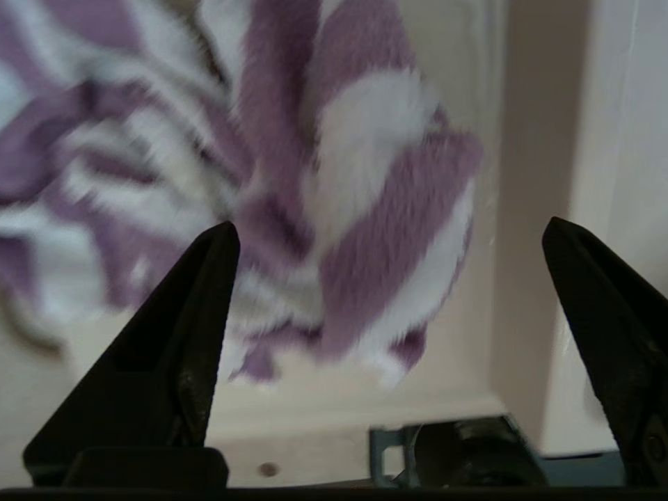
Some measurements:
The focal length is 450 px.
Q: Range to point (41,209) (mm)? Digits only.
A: 181
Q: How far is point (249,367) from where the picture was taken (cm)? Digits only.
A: 23.3
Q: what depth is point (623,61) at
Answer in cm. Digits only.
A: 13.6
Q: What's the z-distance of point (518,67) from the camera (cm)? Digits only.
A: 17.6
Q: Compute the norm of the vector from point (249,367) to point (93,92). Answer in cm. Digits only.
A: 14.2
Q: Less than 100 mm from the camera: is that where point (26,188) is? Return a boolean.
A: False
